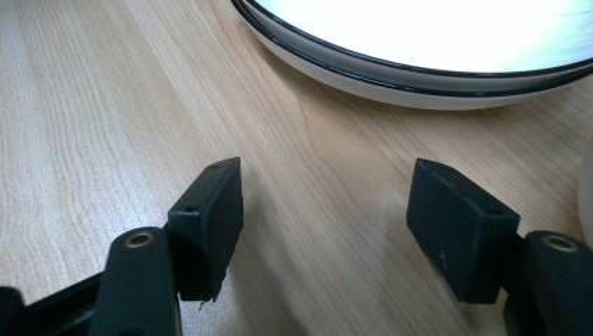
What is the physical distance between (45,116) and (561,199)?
0.208 meters

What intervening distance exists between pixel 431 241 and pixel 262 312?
0.053 metres

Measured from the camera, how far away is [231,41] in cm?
15.4

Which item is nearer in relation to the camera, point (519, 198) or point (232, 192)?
point (232, 192)

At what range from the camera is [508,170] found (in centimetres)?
11.6

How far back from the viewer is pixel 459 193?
70 mm

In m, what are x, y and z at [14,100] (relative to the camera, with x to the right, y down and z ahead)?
(-0.126, -0.030, 0.135)

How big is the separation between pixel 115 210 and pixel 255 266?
55mm

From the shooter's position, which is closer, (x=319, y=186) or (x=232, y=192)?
(x=232, y=192)

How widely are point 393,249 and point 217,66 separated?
11.2 centimetres

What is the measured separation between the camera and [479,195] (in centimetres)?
6.9

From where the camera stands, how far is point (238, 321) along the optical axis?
9.1cm

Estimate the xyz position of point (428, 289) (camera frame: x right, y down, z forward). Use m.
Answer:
(0.042, 0.038, 0.095)

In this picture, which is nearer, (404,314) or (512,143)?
(404,314)

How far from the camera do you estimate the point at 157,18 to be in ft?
0.536

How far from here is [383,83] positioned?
0.312 feet

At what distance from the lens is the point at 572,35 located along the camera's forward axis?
121mm

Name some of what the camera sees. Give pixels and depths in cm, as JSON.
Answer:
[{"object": "large plate", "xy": [421, 77], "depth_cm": 8.9}]
